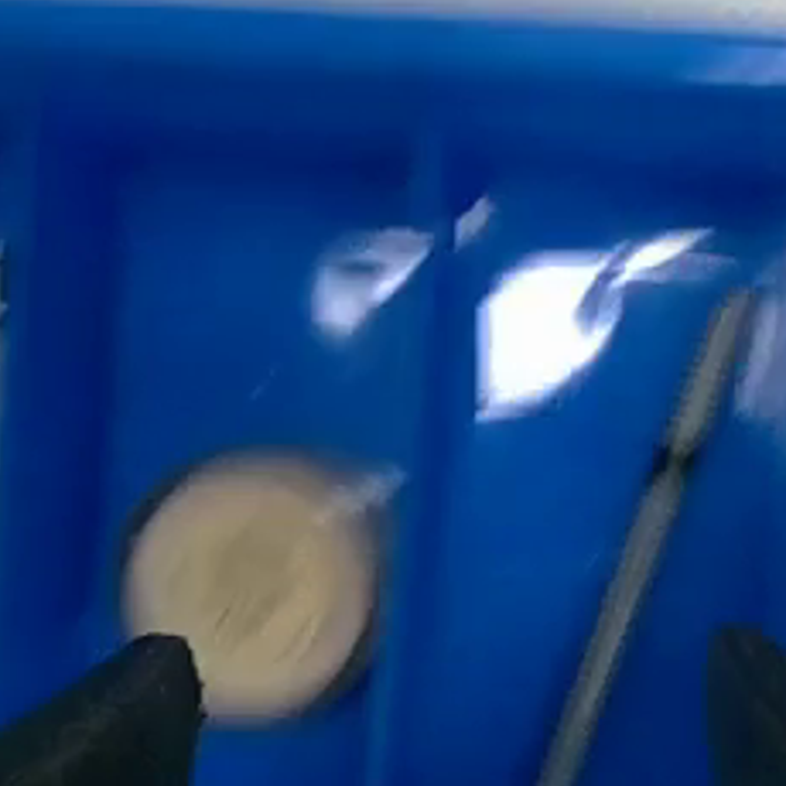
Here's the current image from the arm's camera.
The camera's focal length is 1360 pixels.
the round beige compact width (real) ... 5.7 cm
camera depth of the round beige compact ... 29.2 cm
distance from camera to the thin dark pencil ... 30.6 cm
